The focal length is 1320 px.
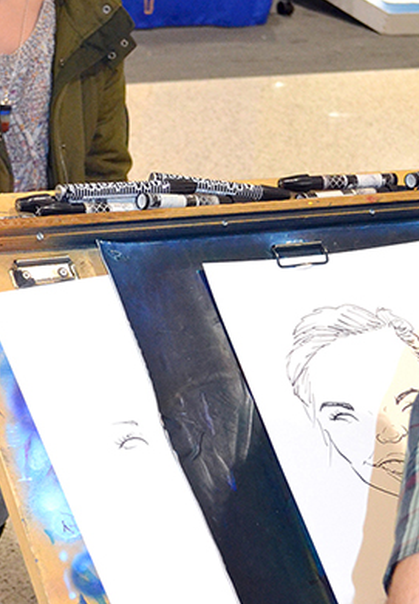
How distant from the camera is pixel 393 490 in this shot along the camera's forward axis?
56.7 inches

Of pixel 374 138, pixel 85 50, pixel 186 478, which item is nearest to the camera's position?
pixel 186 478

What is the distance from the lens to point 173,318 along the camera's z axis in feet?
4.69

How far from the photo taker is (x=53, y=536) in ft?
4.10

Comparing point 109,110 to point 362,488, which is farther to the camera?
point 109,110

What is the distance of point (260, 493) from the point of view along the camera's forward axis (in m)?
1.38

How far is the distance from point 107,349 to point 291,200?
33 centimetres

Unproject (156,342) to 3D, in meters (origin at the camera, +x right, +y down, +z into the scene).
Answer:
(-0.06, 0.04, 1.41)

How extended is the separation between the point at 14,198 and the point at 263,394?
0.35 meters

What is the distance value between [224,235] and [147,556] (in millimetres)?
406

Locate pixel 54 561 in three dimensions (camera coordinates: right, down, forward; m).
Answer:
(-0.15, 0.25, 1.24)

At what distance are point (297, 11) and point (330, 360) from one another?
5583 mm

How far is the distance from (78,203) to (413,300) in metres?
0.42

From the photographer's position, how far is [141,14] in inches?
237

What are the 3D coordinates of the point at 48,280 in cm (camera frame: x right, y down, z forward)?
(-17, -2, 140)

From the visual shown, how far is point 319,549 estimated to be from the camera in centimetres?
137

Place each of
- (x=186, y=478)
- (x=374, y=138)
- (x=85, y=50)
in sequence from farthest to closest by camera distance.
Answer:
(x=374, y=138), (x=85, y=50), (x=186, y=478)

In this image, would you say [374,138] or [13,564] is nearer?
[13,564]

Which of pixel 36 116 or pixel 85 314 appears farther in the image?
pixel 36 116

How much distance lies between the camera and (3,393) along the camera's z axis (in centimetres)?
131

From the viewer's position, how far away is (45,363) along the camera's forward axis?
134cm

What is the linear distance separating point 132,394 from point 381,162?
3526 millimetres

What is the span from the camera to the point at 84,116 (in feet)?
7.40
